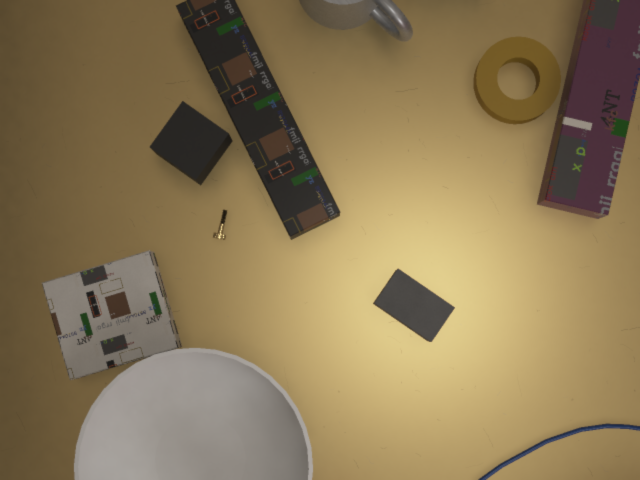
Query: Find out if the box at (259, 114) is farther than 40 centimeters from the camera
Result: Yep
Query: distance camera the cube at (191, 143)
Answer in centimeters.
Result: 97.2
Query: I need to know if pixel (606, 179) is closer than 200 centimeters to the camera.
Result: Yep
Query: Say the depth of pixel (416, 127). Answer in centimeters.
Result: 101.5
